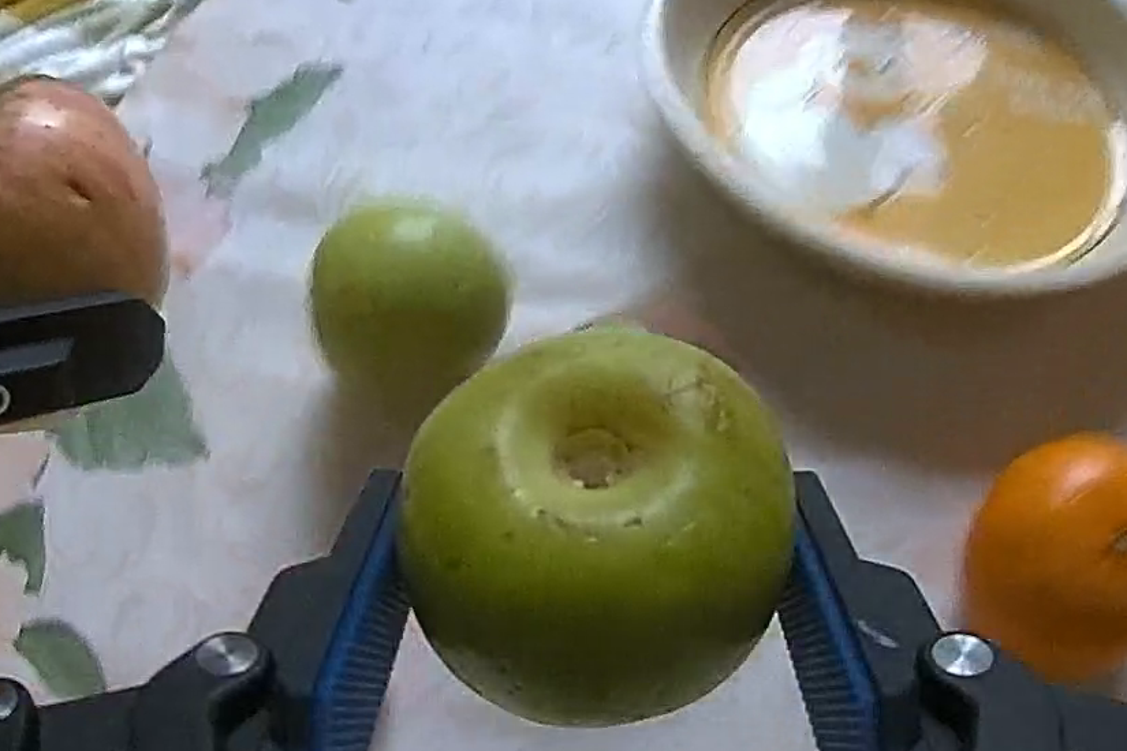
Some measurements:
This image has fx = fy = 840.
The green apple at <597, 499> is at a depth of 9.3 cm.
Looking through the camera, the cream oval dish at <900, 86> is about 28.6 cm away.
Side to side, the width of the green apple at <597, 499> is about 4.7 cm.
